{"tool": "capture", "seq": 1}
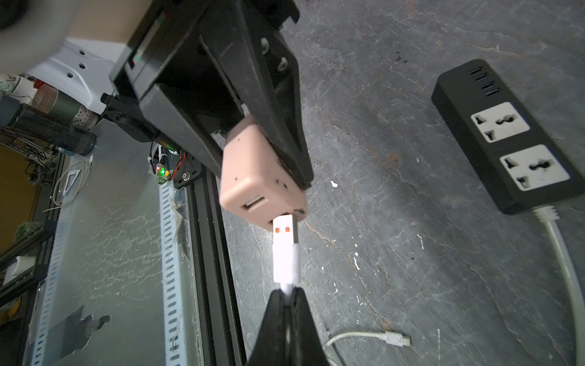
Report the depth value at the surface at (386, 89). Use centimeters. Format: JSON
{"result_cm": 30}
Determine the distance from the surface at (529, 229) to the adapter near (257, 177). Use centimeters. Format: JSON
{"result_cm": 27}
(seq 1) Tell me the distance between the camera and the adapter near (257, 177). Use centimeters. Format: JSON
{"result_cm": 8}
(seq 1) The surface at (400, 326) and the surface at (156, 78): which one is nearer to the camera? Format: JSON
{"result": "surface at (156, 78)"}
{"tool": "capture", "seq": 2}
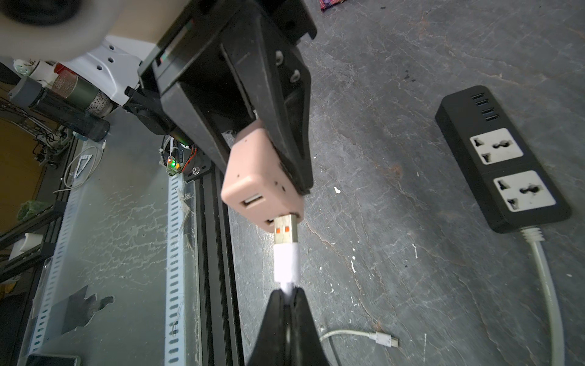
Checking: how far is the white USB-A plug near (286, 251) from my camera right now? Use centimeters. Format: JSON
{"result_cm": 9}
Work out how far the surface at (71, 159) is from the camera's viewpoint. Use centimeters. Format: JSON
{"result_cm": 67}
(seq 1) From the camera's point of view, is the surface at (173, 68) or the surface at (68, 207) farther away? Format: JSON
{"result": "surface at (68, 207)"}
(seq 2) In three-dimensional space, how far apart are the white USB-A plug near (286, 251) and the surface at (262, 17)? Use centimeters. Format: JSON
{"result_cm": 10}
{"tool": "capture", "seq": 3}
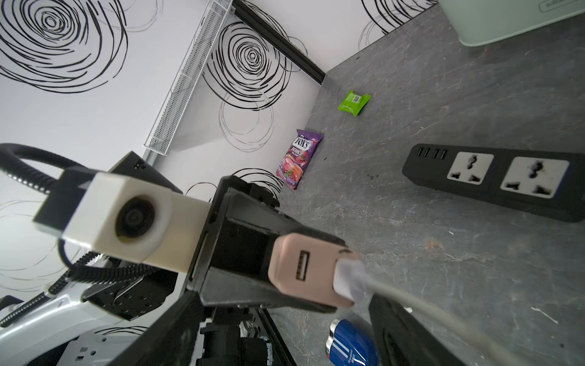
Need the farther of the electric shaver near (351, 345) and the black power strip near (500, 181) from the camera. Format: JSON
{"result": "electric shaver"}
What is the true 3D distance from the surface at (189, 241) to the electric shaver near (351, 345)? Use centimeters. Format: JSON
{"result_cm": 26}
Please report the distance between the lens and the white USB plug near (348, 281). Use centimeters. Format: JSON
{"result_cm": 9}
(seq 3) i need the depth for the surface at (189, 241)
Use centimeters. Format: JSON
{"result_cm": 15}
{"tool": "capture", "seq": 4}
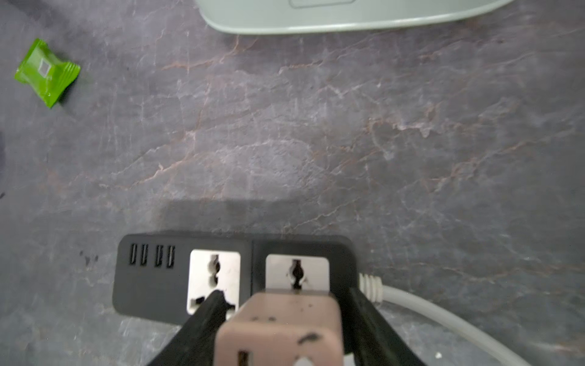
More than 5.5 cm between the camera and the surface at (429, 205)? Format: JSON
{"result": true}
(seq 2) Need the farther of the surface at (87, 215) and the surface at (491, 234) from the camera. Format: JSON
{"result": "surface at (87, 215)"}
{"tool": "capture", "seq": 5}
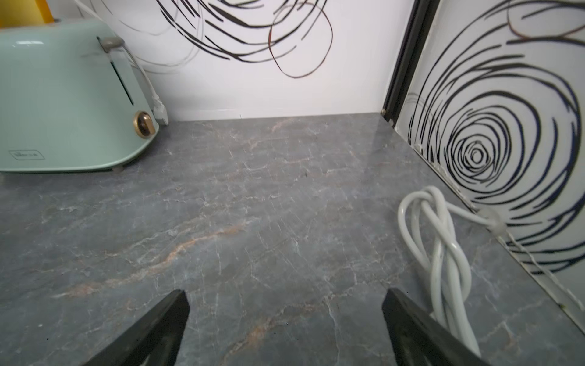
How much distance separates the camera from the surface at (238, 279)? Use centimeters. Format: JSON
{"result_cm": 19}
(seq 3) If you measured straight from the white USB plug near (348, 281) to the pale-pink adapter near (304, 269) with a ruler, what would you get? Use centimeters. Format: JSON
{"result_cm": 2}
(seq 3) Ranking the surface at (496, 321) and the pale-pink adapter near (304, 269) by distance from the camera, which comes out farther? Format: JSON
{"result": "surface at (496, 321)"}
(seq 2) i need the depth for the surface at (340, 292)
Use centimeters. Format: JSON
{"result_cm": 25}
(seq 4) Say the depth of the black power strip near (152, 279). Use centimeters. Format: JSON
{"result_cm": 13}
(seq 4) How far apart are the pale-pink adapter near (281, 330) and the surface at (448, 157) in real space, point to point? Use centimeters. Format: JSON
{"result_cm": 13}
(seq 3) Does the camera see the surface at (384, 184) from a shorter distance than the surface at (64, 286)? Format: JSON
{"result": false}
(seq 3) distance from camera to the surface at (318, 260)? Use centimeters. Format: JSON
{"result_cm": 10}
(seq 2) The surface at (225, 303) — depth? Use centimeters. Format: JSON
{"result_cm": 31}
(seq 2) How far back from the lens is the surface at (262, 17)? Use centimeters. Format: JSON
{"result_cm": 9}
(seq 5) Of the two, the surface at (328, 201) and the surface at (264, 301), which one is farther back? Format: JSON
{"result": "surface at (328, 201)"}
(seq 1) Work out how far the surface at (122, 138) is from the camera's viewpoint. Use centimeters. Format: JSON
{"result_cm": 55}
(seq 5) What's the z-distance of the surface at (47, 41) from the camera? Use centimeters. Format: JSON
{"result_cm": 21}
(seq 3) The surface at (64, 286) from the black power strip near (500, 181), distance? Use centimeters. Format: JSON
{"result_cm": 48}
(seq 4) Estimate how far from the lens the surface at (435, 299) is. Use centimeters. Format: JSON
{"result_cm": 11}
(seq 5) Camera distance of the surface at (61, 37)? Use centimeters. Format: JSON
{"result_cm": 21}
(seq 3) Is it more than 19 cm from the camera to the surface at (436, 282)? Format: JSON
{"result": true}
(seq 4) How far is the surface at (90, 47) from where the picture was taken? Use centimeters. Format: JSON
{"result_cm": 23}
